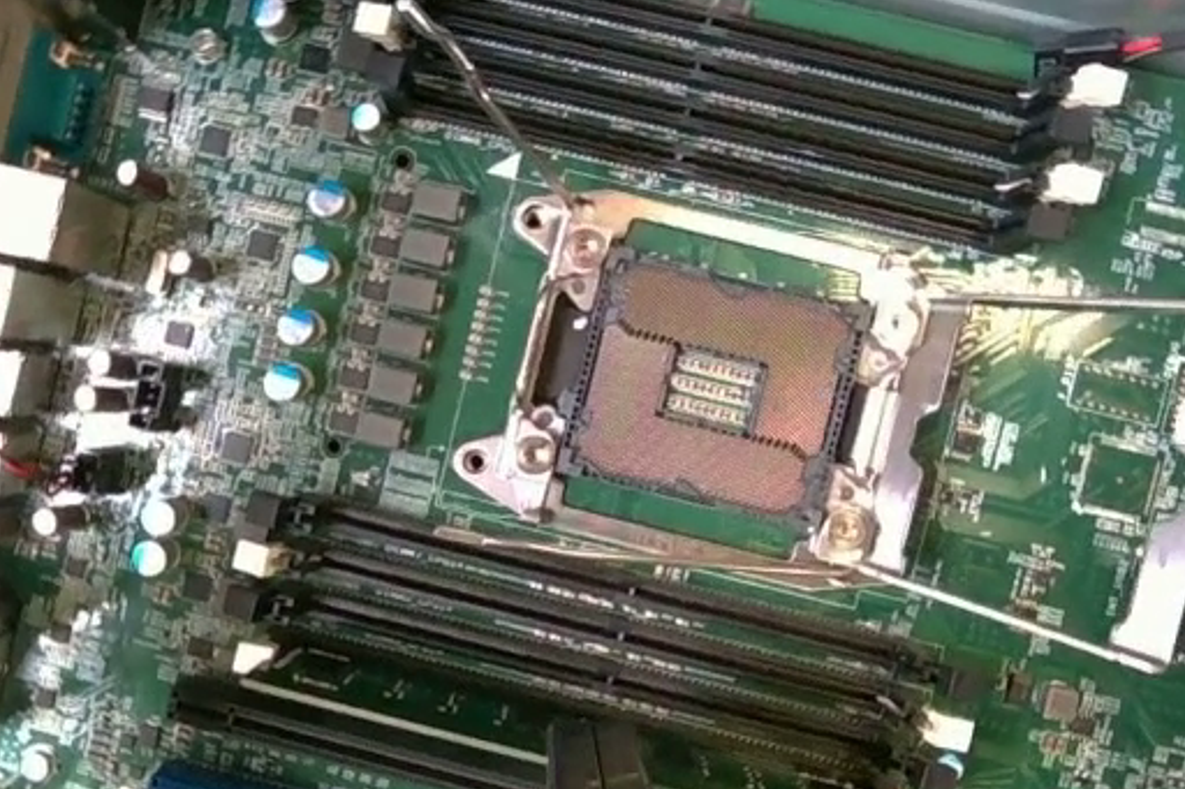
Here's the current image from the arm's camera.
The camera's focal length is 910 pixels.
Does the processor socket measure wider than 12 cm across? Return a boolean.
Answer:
False
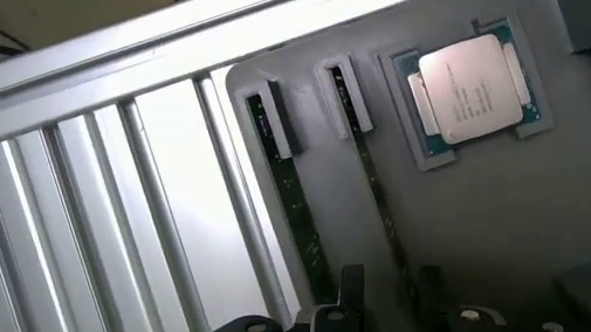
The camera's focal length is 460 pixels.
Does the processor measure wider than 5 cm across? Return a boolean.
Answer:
False
